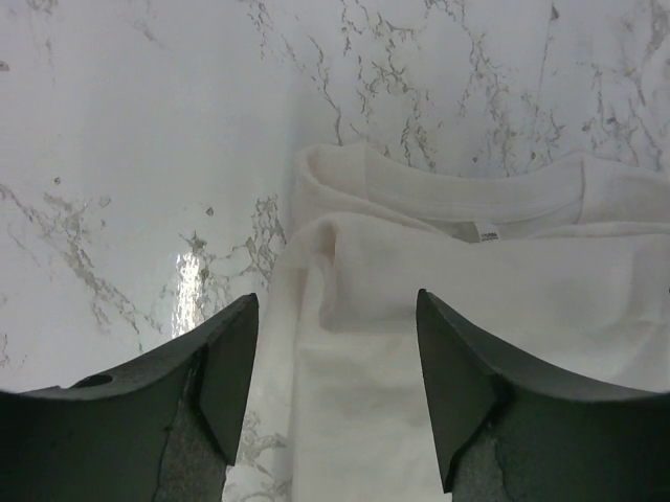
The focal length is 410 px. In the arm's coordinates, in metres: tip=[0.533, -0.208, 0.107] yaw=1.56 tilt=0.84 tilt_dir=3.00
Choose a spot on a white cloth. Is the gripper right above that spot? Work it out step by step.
White cloth: at (571, 287)
Where the gripper would land: (320, 282)
Gap right in the picture ≈ 0.135 m
Gap up in the picture ≈ -0.005 m
Picture right, in the arm's axes = (cos(yaw), sin(yaw)) = (cos(1.56), sin(1.56)) = (0.011, 1.000)
Picture up, in the arm's axes = (-sin(yaw), cos(yaw)) = (-1.000, 0.011)
Move = gap right × picture right + gap up × picture up = 0.135 × (0.011, 1.000) + (-0.005) × (-1.000, 0.011) = (0.006, 0.135) m
Goal = tip + move = (0.533, -0.208) + (0.006, 0.135) = (0.539, -0.073) m
Length of the move = √(0.006² + 0.135²) = 0.135 m
Lined up (within 0.02 m)? 0.135 ≥ 0.02, so no
